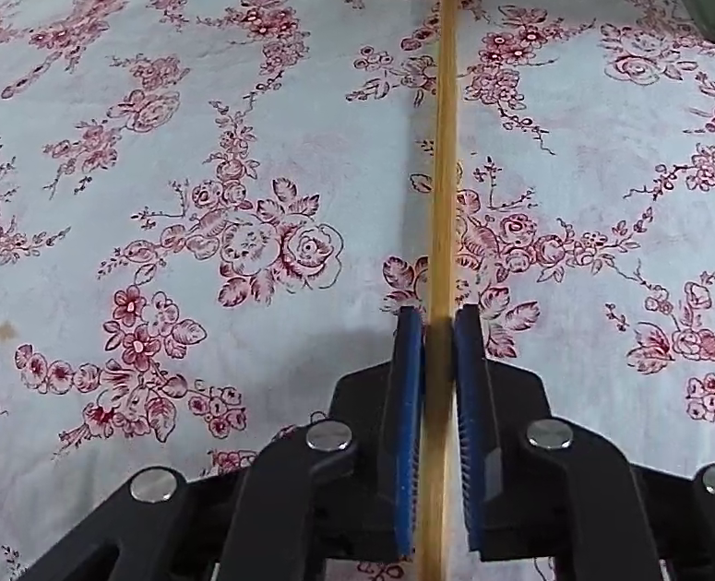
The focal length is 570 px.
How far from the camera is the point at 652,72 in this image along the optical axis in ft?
0.536

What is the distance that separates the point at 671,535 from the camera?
68 millimetres

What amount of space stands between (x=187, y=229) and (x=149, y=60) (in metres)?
0.086

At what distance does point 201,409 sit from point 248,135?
0.085 metres

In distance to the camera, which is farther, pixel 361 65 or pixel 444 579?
pixel 361 65

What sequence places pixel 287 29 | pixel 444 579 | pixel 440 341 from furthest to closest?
1. pixel 287 29
2. pixel 440 341
3. pixel 444 579

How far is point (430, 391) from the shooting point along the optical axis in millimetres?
122

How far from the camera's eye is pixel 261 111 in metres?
0.173

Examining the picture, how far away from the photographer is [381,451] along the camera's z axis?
3.34 inches

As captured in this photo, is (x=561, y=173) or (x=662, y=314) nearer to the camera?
(x=662, y=314)

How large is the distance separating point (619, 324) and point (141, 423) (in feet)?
0.381

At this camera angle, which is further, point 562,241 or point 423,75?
point 423,75

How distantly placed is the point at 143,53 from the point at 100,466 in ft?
0.502

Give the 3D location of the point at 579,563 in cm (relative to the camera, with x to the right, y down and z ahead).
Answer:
(2.4, 3.3, 5.8)

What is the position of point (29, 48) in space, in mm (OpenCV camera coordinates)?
(-156, -101, 214)

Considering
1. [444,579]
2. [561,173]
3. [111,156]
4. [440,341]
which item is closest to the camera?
[444,579]

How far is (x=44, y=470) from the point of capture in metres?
0.124

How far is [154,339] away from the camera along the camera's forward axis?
13.8 centimetres

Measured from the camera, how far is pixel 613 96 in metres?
0.160

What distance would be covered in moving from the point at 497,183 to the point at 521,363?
52 millimetres

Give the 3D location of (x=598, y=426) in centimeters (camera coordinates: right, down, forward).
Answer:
(5.1, 3.2, 11.5)

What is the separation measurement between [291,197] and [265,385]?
0.054m

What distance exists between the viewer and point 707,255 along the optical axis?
0.425ft
